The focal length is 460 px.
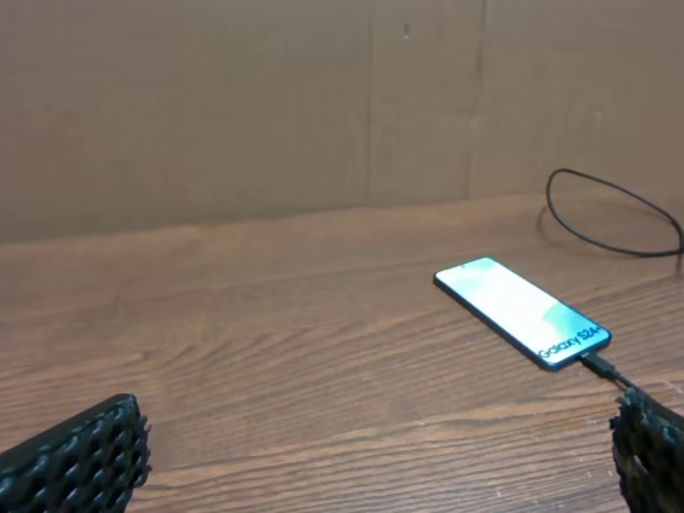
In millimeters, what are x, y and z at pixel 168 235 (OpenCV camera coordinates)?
(-214, -26, 587)

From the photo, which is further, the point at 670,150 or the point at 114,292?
the point at 670,150

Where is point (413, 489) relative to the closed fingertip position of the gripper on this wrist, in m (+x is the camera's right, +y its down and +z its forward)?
(0.038, 0.103, 0.174)

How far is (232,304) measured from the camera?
1.462ft

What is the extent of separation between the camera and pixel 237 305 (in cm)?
44.3

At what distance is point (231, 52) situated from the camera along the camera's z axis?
1.758 feet

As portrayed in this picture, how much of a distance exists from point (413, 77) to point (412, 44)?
0.039m

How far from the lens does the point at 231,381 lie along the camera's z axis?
13.99 inches

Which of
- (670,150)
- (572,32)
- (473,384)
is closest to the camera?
(473,384)

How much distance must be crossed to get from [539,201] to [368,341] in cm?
39.2

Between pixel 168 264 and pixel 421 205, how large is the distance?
33.6 centimetres

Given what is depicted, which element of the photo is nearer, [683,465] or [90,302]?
[683,465]

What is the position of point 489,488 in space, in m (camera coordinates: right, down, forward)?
(0.087, 0.136, 0.266)

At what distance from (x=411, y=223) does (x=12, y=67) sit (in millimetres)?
480

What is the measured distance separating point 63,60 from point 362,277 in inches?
15.86

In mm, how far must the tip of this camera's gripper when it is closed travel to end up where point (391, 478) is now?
208

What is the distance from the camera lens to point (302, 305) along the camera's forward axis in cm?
43.9

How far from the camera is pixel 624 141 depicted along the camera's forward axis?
2.219ft

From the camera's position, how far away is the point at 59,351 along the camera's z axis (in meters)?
0.394

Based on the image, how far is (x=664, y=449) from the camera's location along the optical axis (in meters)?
0.071

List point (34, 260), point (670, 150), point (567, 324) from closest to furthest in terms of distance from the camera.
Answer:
point (567, 324)
point (34, 260)
point (670, 150)

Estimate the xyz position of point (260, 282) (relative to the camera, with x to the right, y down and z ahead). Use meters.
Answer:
(-0.083, 0.027, 0.478)

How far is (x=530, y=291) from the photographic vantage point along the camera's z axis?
43.0 cm

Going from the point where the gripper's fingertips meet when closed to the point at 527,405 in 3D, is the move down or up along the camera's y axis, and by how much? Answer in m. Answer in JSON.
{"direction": "down", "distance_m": 0.072}

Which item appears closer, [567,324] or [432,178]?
[567,324]

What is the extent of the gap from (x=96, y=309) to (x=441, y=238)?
374mm

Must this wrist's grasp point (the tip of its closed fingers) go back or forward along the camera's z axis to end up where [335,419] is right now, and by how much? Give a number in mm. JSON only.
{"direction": "forward", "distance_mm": 222}
